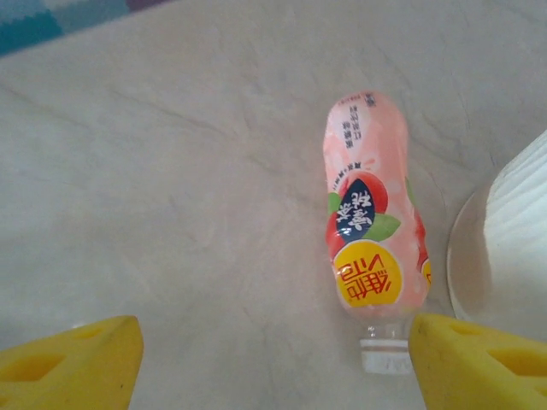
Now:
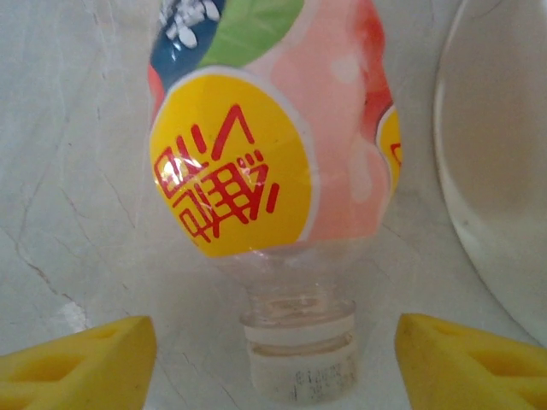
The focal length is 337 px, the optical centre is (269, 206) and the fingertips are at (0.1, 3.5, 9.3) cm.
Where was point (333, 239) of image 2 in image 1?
[406, 304]
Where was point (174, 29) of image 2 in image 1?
[352, 223]
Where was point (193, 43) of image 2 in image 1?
[360, 229]
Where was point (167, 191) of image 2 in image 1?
[343, 278]
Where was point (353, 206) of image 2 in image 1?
[414, 293]
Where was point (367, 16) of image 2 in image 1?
[419, 228]
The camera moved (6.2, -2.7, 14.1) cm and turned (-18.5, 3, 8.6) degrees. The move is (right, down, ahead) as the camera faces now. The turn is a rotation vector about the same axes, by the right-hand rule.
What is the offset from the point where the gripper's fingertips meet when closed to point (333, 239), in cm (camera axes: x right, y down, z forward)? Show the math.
Match in image 1: (406, 304)
Lens distortion: small
Corrected for the turn = (406, 304) rotated by (18.5, -3, -8.6) degrees = (387, 173)
Shift in y = 173 - 239 = -66 px
Pixels from centre = 173 - 206 = -33 px
Depth = (focal length · move down - pixels from centre · move ahead) / shift = (337 · (-2.7) - (-33) · 14.1) / (-66) = (-909.9 - (-465.3)) / (-66) = -444.6 / (-66) = 6.7 cm
Right of the camera = (x - centre x) · depth / focal length = (333 - 269) · 6.7 / 337 = 1.3 cm
Down from the camera = (y - centre y) · depth / focal length = (239 - 206) · 6.7 / 337 = 0.7 cm
From the fingertips = (right, down, depth) - fingertips = (1.3, 0.7, 6.7) - (0.1, 3.5, 9.3) = (1.2, -2.8, -2.6) cm
Between the fingers? no
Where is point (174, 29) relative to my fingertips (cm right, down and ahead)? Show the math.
Match in image 1: (352, 223)
Lens distortion: small
Corrected for the turn = (352, 223) rotated by (18.5, -3, -8.6) degrees = (330, 101)
Shift in x = 330 - 174 = 156 px
Pixels from centre = 330 - 269 = 61 px
Depth = (focal length · move right - pixels from centre · move ahead) / shift = (337 · 6.2 - 61 · 14.1) / 156 = (2089.4 - 860.1) / 156 = 1229.3 / 156 = 7.9 cm
Right of the camera = (x - centre x) · depth / focal length = (174 - 269) · 7.9 / 337 = -2.2 cm
Down from the camera = (y - centre y) · depth / focal length = (29 - 206) · 7.9 / 337 = -4.1 cm
From the fingertips = (right, down, depth) - fingertips = (-2.2, -4.1, 7.9) - (0.1, 3.5, 9.3) = (-2.3, -7.6, -1.4) cm
Between the fingers? no
